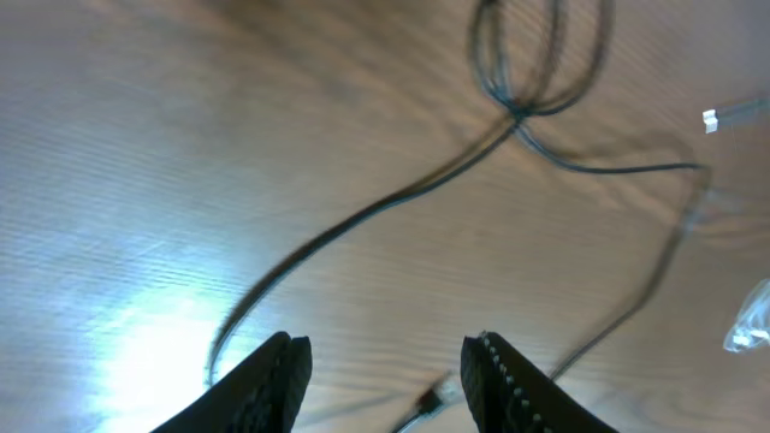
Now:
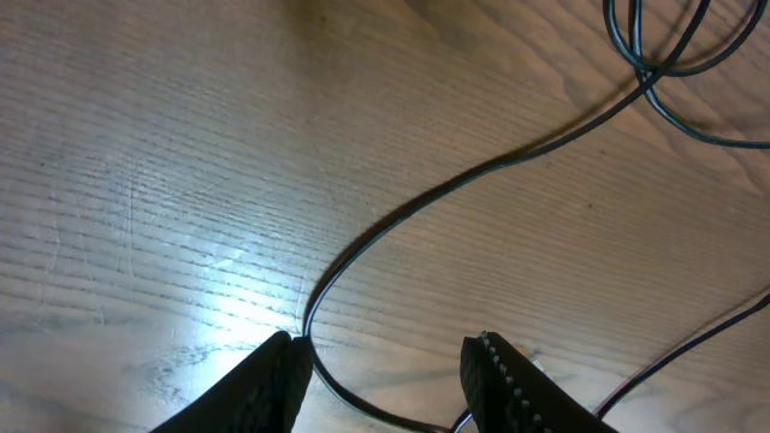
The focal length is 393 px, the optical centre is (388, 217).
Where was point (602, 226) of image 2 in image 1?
[494, 251]
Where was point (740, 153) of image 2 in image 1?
[604, 177]
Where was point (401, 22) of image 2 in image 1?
[280, 78]
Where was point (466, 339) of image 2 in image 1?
on the gripper
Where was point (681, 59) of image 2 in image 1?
[544, 101]
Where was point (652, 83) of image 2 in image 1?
[520, 122]
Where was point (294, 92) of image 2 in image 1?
[174, 148]
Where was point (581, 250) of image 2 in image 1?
[478, 274]
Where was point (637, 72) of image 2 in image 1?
[506, 114]
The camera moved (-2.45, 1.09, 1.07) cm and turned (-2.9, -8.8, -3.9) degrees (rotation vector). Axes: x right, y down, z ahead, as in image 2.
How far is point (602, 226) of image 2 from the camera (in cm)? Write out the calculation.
Match in image 1: (494, 251)
Lens distortion: small
Corrected for the turn = (494, 251) rotated by (2.9, 8.8, 3.9) degrees = (559, 242)
Shift in x = 559 − 602 = -43 px
Pixels from centre = 559 − 388 = 171 px
Depth = (focal length × move right − pixels from centre × move ahead) / shift = (393 × (-2.45) − 171 × 1.07) / (-43) = (-962.85 − 182.97) / (-43) = -1145.82 / (-43) = 26.6 cm
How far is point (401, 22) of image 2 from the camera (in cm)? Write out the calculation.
Match in image 1: (280, 78)
Lens distortion: small
Corrected for the turn = (280, 78) rotated by (2.9, 8.8, 3.9) degrees = (351, 54)
Shift in x = 351 − 401 = -50 px
Pixels from centre = 351 − 388 = -37 px
Depth = (focal length × move right − pixels from centre × move ahead) / shift = (393 × (-2.45) − (-37) × 1.07) / (-50) = (-962.85 − (-39.59)) / (-50) = -923.26 / (-50) = 18.5 cm
